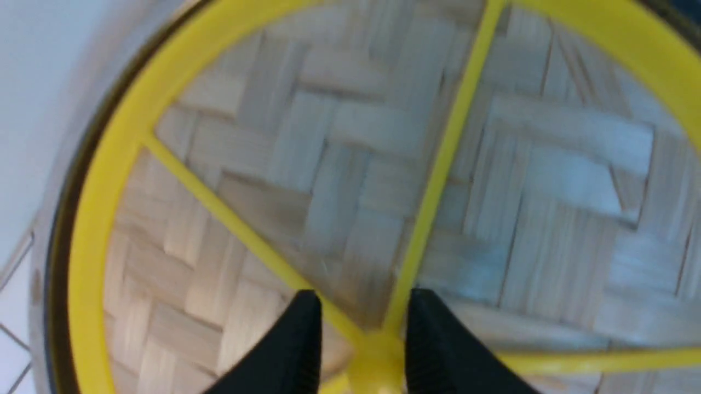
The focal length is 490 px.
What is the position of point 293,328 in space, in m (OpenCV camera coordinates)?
(-0.011, 0.024, 0.094)

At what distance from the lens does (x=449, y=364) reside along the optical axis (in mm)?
83

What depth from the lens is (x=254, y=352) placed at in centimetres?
8.6

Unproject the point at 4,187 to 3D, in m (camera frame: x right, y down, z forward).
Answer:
(-0.135, -0.006, 0.192)

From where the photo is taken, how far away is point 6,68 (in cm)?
19.1

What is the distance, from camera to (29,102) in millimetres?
192

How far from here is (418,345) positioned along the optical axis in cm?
10.2

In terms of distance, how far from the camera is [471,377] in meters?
0.079

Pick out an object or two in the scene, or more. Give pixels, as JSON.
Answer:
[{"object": "lid", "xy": [351, 142]}]

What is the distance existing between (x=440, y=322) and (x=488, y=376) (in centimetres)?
1.9

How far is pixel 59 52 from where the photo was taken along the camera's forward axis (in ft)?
0.628

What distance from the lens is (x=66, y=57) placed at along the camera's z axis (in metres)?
0.191
